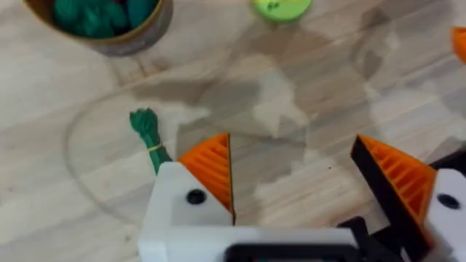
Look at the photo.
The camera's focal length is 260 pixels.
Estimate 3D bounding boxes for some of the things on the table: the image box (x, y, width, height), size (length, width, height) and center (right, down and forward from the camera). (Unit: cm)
- green thread bundle: [130, 108, 42, 67], [8.1, 3.2, 2.3], [-10.6, 0.9, 35.3] cm

